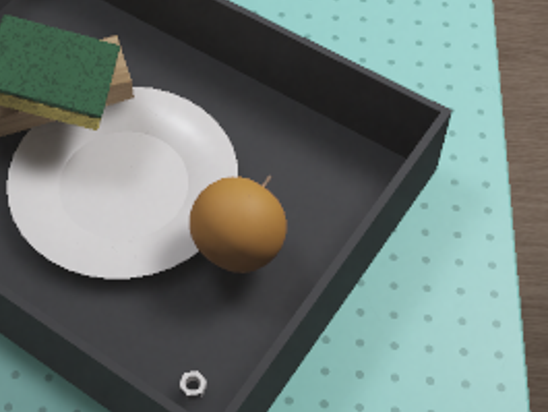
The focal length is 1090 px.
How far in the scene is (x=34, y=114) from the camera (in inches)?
32.60

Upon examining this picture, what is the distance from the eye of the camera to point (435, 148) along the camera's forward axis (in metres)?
0.810

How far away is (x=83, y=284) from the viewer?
0.788 meters

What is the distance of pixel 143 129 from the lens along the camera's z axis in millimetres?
860

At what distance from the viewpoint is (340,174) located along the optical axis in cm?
85.0

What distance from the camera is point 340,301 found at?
2.555ft

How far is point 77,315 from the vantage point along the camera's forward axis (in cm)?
77.5

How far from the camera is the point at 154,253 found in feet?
2.596

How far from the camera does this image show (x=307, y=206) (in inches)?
32.79
